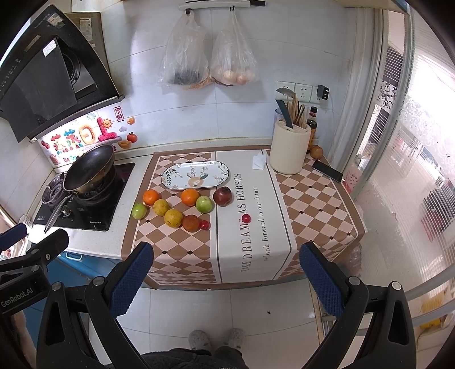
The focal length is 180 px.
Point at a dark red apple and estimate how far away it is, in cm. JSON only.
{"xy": [223, 195], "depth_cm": 58.9}
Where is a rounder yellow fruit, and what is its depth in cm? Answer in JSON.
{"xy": [173, 217], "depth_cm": 53.5}
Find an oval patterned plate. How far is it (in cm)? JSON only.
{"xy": [199, 174], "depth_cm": 72.7}
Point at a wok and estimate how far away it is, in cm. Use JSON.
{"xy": [87, 172], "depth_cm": 68.4}
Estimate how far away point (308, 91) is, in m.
0.65
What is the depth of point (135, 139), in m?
0.80
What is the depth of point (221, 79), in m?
0.56
